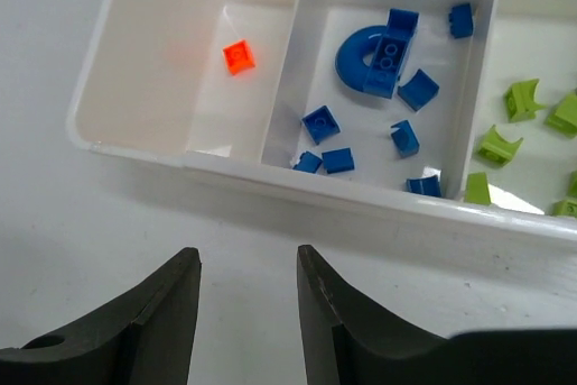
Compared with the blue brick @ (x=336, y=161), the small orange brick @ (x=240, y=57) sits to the left in the photo.
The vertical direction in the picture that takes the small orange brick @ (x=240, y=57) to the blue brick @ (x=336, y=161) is down.
